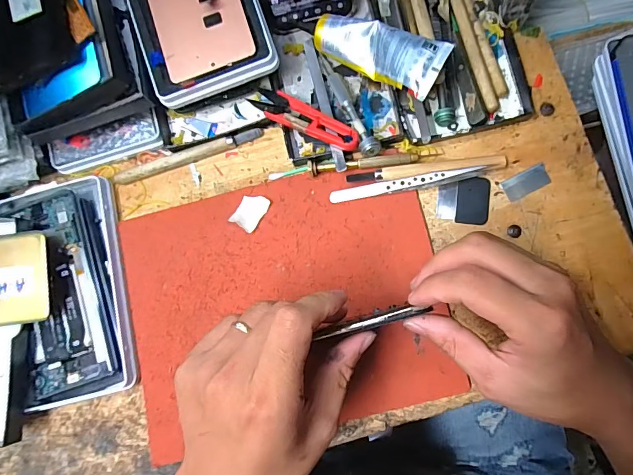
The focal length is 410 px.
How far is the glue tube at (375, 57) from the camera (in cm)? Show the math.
Opposite edges: (313, 32), (440, 74)
Physical size across the view ≈ 10.6 cm
Apparent size = √((440 − 313)² + (74 − 32)²) = 134 px
Depth = focal length × physical size / apparent size = 410 × 10.6 / 134 = 32.4 cm
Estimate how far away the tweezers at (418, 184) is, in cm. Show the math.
Opposite edges: (329, 198), (485, 169)
Physical size across the view ≈ 12.9 cm
Apparent size = √((485 − 329)² + (198 − 169)²) = 159 px
Depth = focal length × physical size / apparent size = 410 × 12.9 / 159 = 33.3 cm
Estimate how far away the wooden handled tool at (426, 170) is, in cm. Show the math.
Opposite edges: (346, 177), (507, 159)
Physical size across the view ≈ 13.2 cm
Apparent size = √((507 − 346)² + (177 − 159)²) = 162 px
Depth = focal length × physical size / apparent size = 410 × 13.2 / 162 = 33.4 cm
